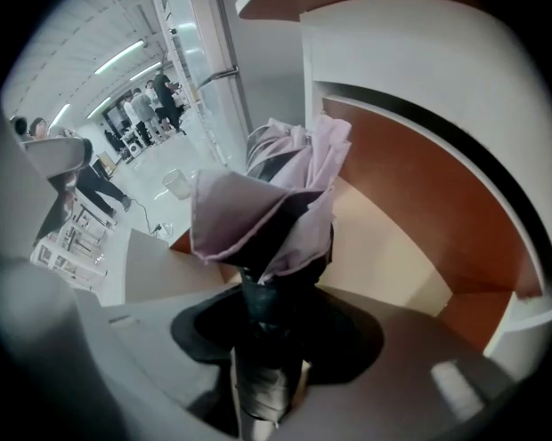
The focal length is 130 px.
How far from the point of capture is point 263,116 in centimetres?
28.5

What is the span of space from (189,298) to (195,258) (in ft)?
0.462

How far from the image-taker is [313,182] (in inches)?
2.96

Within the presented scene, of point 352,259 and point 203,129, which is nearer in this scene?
point 352,259

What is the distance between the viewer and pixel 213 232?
54 millimetres

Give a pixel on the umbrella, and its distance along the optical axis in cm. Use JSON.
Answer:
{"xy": [277, 196], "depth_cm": 6.0}

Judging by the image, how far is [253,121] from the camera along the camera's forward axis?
0.284m

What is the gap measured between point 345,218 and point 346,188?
2.16 inches

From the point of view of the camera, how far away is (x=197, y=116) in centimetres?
55.5

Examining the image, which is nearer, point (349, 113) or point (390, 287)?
point (349, 113)

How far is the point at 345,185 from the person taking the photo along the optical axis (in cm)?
20.4

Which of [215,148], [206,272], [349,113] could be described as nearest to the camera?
[349,113]

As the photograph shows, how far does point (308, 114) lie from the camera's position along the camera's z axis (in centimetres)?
13.6

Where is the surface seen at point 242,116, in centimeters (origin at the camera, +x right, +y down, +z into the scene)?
(-7.8, -24.2, 26.2)

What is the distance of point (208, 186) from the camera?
1.91 inches

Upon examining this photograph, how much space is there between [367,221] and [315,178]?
15.2cm

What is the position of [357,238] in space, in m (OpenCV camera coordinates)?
(0.113, 0.026, 0.169)

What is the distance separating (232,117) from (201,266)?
12.17 inches
